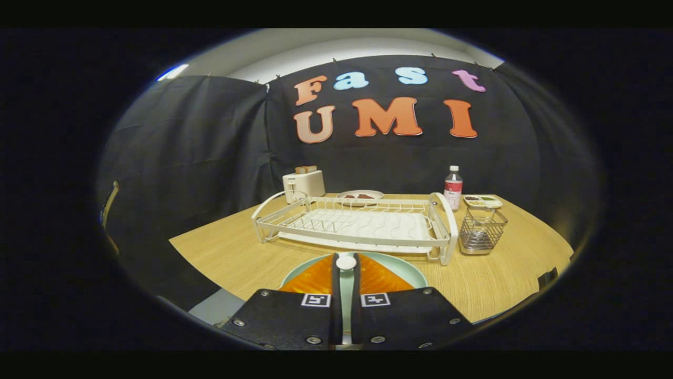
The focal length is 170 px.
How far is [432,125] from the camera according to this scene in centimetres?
67.8

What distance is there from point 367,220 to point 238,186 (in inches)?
35.20

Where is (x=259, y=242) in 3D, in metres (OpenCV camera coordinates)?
(-0.221, 0.142, 0.415)

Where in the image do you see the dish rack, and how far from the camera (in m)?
[358, 223], 0.472 m

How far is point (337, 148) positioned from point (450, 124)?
61.4 cm

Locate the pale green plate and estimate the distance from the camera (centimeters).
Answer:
[405, 266], 23.9 centimeters

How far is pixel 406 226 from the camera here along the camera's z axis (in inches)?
16.90

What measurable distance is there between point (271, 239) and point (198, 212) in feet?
2.34

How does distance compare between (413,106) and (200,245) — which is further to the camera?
(413,106)

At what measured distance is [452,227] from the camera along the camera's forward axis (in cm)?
22.3

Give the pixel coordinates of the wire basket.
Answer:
(481, 229)

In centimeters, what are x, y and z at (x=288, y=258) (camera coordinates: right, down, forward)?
(-11.3, 15.3, 33.7)

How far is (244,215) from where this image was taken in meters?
0.68

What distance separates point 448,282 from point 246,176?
1180 mm

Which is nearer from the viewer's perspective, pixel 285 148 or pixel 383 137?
pixel 383 137

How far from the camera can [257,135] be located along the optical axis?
0.99m

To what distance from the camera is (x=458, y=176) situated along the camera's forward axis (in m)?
0.46

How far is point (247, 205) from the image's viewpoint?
40.40 inches

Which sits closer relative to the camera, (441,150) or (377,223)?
(377,223)

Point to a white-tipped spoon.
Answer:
[345, 262]

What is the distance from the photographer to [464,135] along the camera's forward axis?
24.62 inches
